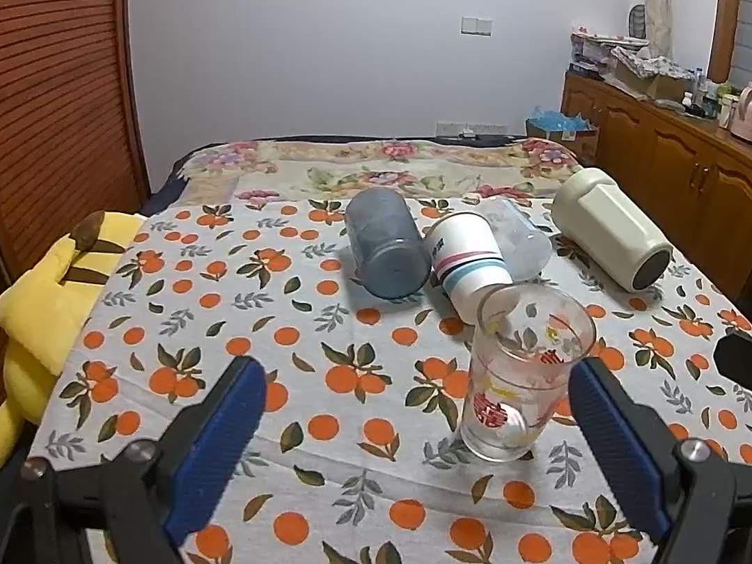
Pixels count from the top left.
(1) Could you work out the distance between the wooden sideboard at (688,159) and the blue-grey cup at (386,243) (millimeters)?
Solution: 1626
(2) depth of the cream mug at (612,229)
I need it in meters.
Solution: 0.413
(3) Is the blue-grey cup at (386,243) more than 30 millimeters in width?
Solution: Yes.
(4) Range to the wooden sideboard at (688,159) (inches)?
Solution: 58.0
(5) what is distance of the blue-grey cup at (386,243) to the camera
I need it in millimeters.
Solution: 361
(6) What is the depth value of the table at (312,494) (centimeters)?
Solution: 22.0
